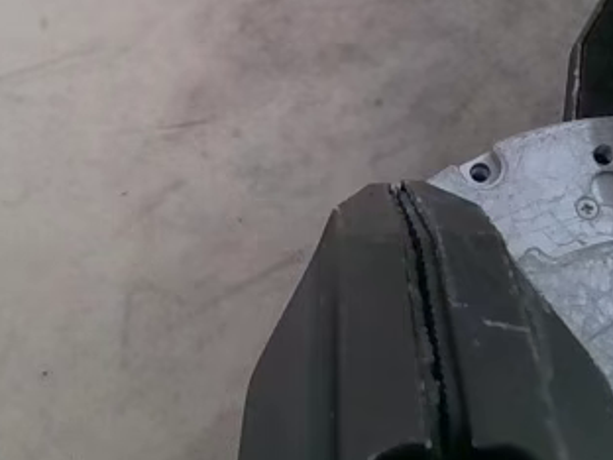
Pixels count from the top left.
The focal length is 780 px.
| the surface at [167, 295] camera depth (m) | 0.15 |
| nearer to lens (the surface at [505, 57] / the surface at [370, 337]) | surface at [370, 337] |
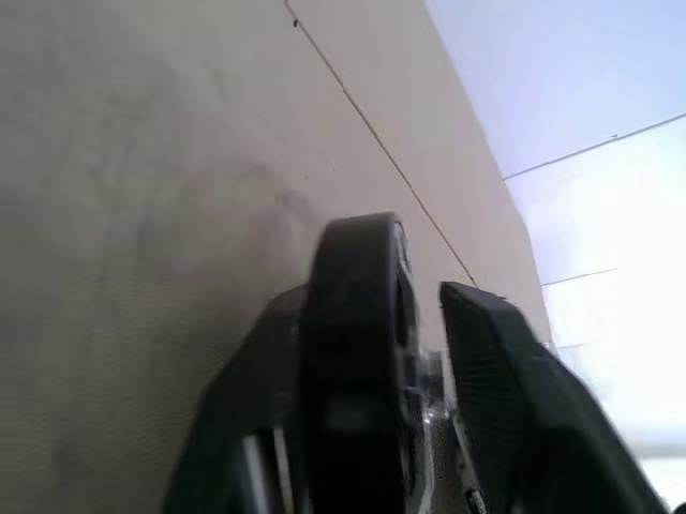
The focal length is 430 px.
| the surface at [196, 302] camera depth (m) | 0.09 |
| nearer to lens (the surface at [23, 135] / the surface at [312, 106]) | surface at [23, 135] |
